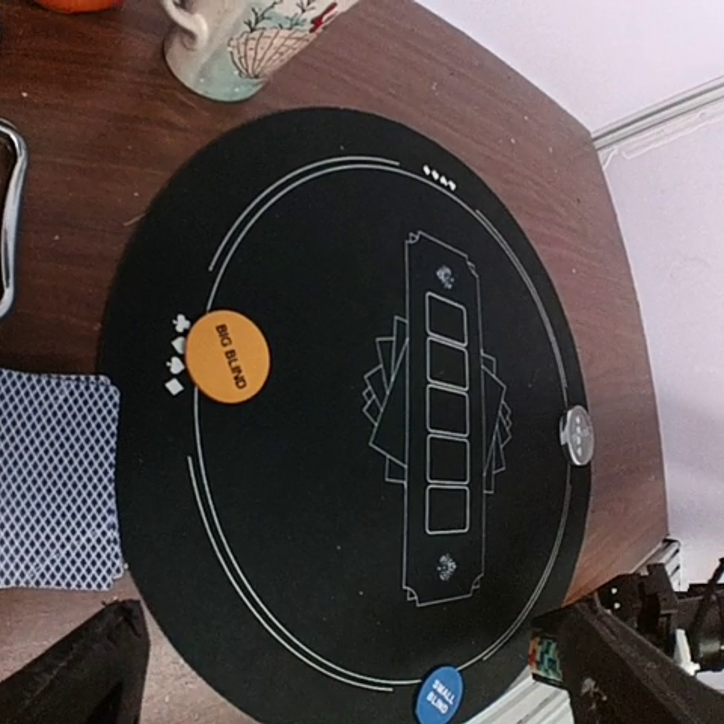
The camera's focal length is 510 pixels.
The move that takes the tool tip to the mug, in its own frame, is seventy-four millimetres to the left, one hundred fifty-four millimetres up and two hundred twenty-eight millimetres forward.
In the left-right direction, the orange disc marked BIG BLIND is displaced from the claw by sixty-nine millimetres to the left.
